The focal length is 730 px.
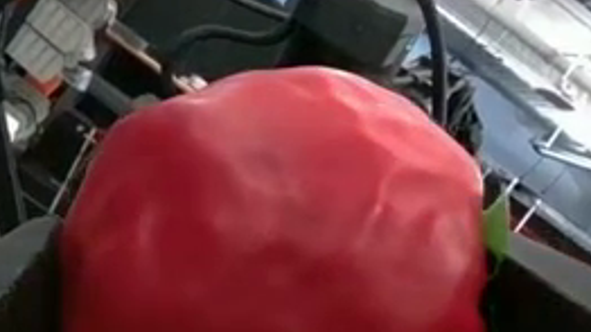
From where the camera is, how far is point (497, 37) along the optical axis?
4985 mm

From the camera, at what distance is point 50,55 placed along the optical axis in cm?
243.0

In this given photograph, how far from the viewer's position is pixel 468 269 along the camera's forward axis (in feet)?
0.293

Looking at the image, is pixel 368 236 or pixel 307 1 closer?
pixel 368 236

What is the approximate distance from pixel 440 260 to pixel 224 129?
29 millimetres

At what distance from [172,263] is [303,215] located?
0.63 inches

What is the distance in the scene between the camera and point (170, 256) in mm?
85

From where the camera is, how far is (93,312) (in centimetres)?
8.7

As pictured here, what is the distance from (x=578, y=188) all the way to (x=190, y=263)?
18.450ft

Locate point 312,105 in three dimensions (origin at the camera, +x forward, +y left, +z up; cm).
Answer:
(8.9, -0.2, 0.7)

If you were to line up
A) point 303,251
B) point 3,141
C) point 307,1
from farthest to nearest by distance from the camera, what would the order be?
point 3,141 > point 307,1 > point 303,251

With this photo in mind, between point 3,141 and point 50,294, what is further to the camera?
point 3,141

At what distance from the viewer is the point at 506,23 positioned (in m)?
4.907

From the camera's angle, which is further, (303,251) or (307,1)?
(307,1)

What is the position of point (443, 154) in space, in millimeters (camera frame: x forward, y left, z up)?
(92, -17, 2)

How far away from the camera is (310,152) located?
0.085 metres

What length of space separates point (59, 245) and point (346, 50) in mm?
265

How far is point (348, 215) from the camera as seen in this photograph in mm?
83

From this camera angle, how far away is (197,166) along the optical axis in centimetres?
8.7

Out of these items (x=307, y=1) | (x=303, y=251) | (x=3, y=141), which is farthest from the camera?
(x=3, y=141)

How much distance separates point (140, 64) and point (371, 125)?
3907 mm

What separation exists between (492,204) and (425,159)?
1.3 centimetres

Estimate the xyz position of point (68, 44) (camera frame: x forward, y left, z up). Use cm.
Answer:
(244.9, 79.5, 42.6)
